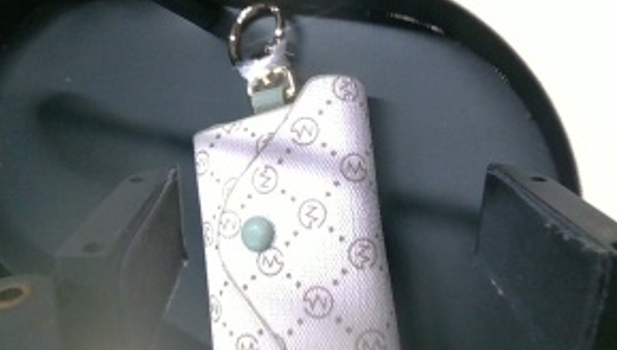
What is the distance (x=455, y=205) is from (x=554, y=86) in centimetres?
4.5

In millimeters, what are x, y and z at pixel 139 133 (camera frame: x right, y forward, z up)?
(-74, 200, 18)

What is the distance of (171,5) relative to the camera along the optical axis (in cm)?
16.8

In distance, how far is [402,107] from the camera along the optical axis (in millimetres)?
152

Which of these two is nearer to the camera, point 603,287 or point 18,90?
point 603,287

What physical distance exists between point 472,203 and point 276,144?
62mm

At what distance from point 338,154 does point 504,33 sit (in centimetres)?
7.2

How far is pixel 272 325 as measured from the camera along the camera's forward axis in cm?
11.8

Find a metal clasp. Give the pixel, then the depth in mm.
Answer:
[257, 24], 179 mm

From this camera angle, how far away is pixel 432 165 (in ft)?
0.483

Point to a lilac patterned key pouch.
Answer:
(308, 263)

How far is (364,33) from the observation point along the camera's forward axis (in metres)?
0.160

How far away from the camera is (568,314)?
75 millimetres

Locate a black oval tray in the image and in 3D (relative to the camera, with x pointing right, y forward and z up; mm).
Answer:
(52, 124), at (-128, 225, 25)

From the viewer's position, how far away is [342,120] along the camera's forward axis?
0.390 feet

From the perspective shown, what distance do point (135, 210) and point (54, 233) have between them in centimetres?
16.6

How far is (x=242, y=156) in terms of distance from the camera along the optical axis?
0.435 feet

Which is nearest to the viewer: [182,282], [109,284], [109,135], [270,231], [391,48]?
[109,284]

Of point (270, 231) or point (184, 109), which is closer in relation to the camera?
point (270, 231)

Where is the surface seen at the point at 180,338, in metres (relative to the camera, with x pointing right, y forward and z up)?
(-0.050, 0.179, -0.063)
